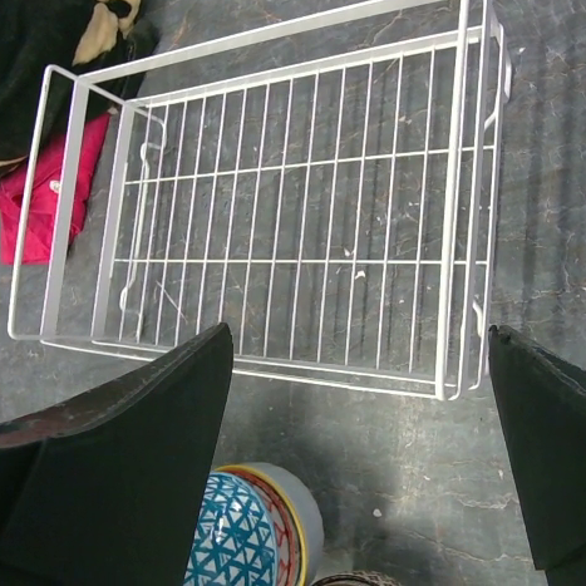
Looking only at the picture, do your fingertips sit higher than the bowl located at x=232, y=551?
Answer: Yes.
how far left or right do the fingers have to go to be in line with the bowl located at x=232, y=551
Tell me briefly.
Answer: Roughly 86 mm left for the bowl located at x=232, y=551.
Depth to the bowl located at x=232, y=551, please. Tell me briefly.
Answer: Approximately 322 mm.
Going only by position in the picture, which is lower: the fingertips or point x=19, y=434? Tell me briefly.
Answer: Point x=19, y=434 is lower in the picture.
